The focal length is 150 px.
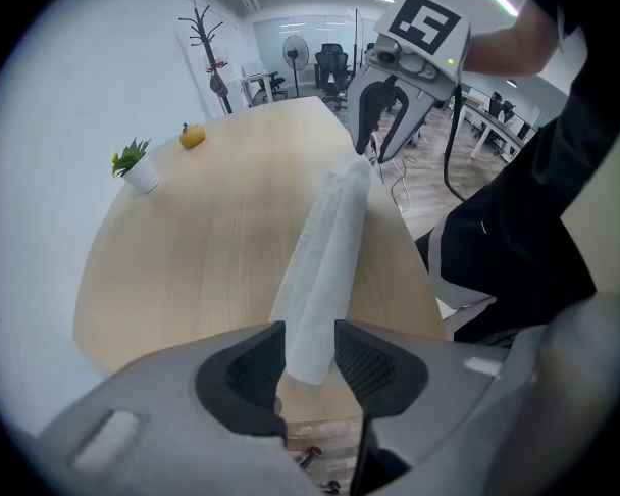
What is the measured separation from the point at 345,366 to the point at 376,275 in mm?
122

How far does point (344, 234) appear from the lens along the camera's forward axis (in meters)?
0.209

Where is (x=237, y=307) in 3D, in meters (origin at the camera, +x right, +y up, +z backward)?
(-0.091, -0.075, -0.175)

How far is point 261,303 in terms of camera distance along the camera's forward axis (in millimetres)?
176

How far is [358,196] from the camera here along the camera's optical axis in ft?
0.783

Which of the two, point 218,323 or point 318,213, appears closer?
point 218,323

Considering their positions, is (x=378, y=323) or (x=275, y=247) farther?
(x=275, y=247)

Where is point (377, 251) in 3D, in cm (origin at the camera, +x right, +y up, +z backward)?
(9.1, -0.5, -19.7)

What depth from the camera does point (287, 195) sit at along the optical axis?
25.2 centimetres

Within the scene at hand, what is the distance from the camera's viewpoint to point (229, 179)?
293mm

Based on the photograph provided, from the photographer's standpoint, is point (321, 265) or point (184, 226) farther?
point (184, 226)

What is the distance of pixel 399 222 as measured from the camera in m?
0.215

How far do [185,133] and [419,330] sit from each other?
0.810m

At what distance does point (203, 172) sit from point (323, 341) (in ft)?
1.457

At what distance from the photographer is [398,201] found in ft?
4.055

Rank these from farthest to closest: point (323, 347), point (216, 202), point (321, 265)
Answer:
point (216, 202) > point (321, 265) > point (323, 347)

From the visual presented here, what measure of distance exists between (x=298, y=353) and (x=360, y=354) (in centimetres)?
10.4

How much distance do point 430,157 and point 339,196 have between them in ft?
7.566

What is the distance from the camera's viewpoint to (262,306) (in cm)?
17.4

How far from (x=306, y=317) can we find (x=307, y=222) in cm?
12.9

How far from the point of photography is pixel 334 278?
0.183 metres

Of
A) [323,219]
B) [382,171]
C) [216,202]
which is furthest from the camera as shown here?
[382,171]

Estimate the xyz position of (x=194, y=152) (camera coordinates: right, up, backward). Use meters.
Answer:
(-0.394, 0.328, -0.401)
